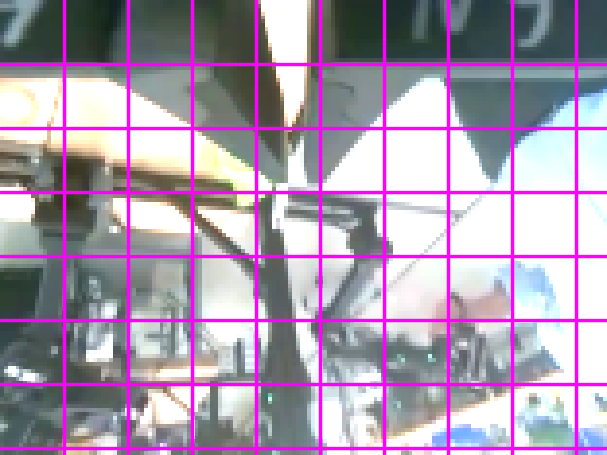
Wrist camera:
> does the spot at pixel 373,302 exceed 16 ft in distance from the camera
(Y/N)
N
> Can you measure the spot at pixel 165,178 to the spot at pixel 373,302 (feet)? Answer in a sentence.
The spot at pixel 165,178 and the spot at pixel 373,302 are 10.2 ft apart.
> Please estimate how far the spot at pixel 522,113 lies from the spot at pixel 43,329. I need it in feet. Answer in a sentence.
Measured point to point, the spot at pixel 522,113 and the spot at pixel 43,329 are 2.8 ft apart.
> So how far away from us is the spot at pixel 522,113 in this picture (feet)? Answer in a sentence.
The spot at pixel 522,113 lies at roughly 2.5 ft from the camera.
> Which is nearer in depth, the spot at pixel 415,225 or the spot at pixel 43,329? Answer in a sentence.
In this photo, of the spot at pixel 415,225 and the spot at pixel 43,329, the one closer to the camera is the spot at pixel 43,329.
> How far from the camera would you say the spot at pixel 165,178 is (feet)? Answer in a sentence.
From the look of it, the spot at pixel 165,178 is 2.7 ft from the camera.
